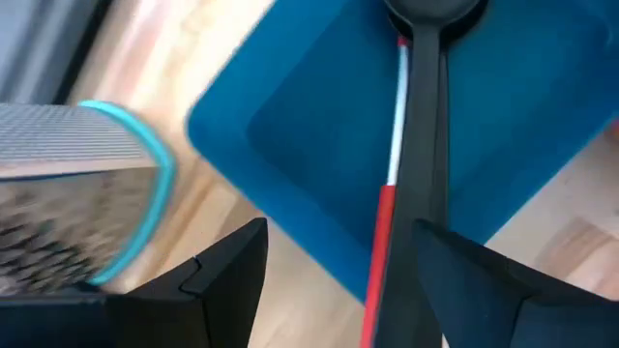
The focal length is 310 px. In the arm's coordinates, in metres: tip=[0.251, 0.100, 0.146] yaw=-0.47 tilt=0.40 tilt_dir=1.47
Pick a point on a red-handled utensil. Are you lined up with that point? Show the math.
Red-handled utensil: pixel (383, 217)
Spot straight below the gripper: (353, 204)
Error right in the picture: about 0.019 m
Error up in the picture: about -0.003 m
Picture right, in the arm's axes = (cos(yaw), sin(yaw)) = (cos(-0.47), sin(-0.47)) = (0.892, -0.453)
Picture up, in the arm's axes = (-sin(yaw), cos(yaw)) = (0.453, 0.892)
Move = error right * picture right + error up * picture up = 0.019 * (0.892, -0.453) + (-0.003) * (0.453, 0.892) = (0.016, -0.011) m
New position = tip + move = (0.251, 0.100) + (0.016, -0.011) = (0.267, 0.089) m
Distance to move = sqrt(0.016^2 + (-0.011)^2) = 0.019 m
Lined up (within 0.02 m)? 0.019 < 0.02, so yes
